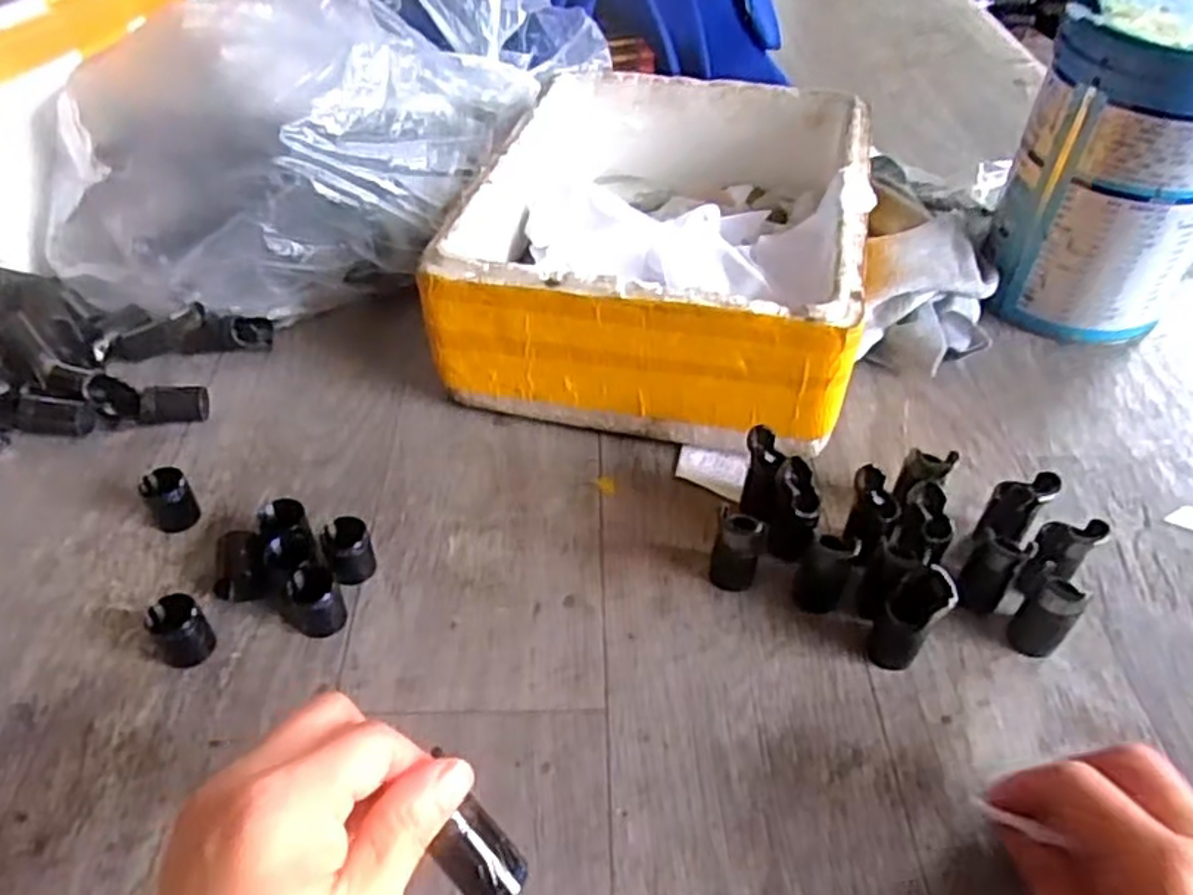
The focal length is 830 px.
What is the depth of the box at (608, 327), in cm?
55.3
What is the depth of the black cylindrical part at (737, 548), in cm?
40.3
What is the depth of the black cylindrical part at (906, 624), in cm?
37.6
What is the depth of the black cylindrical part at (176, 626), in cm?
38.2
